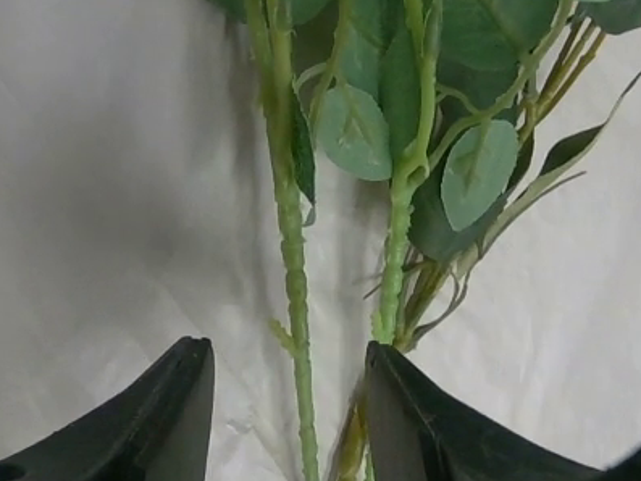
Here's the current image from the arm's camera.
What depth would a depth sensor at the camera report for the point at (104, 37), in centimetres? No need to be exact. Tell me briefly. Maybe 14 cm.
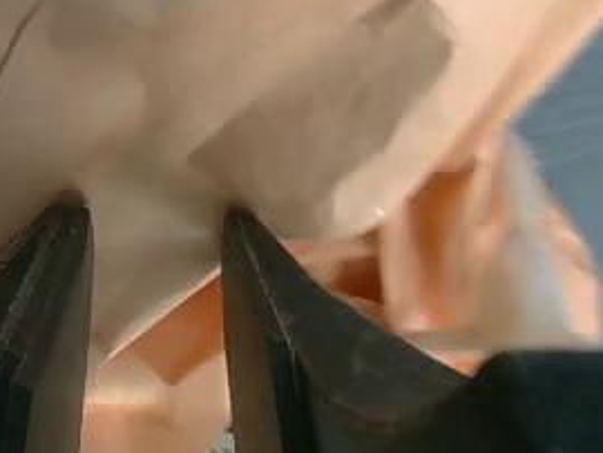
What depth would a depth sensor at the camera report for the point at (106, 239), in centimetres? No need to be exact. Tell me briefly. Maybe 14 cm.
